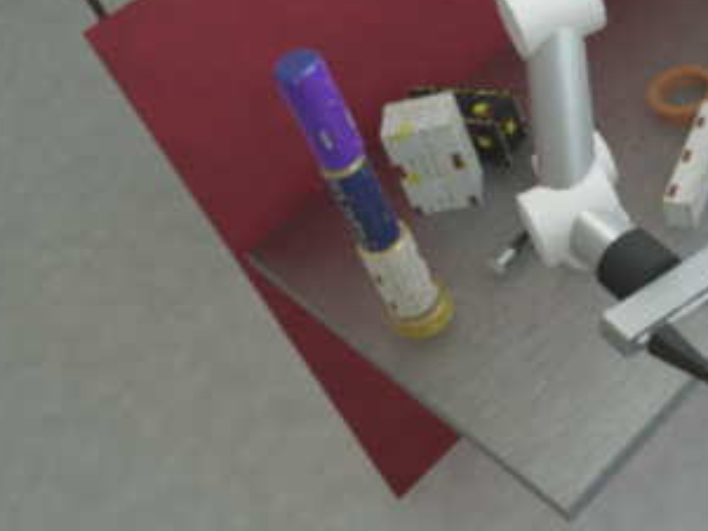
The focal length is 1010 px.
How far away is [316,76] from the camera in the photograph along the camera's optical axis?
1055 millimetres

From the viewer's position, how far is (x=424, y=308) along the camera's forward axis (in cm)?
129.6

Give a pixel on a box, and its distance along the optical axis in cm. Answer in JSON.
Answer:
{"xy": [431, 153], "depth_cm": 139.1}

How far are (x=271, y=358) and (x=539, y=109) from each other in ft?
5.342

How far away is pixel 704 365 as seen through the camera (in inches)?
32.13

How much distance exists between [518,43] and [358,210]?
0.985ft

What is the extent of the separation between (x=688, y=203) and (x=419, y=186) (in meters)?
0.386

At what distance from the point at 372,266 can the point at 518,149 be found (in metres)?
0.381

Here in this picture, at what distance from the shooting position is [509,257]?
133.8 cm

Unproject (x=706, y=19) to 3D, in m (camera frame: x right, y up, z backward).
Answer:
(0.563, 0.395, -1.544)

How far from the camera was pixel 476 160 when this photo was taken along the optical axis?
1.469 metres

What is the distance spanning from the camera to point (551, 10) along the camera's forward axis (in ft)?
3.003

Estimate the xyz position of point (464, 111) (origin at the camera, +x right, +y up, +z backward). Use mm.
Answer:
(163, 227, -1476)

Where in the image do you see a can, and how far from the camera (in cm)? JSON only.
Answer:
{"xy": [363, 205], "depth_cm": 116.9}

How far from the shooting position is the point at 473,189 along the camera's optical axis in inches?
56.32

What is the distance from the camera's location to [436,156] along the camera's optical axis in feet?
4.569
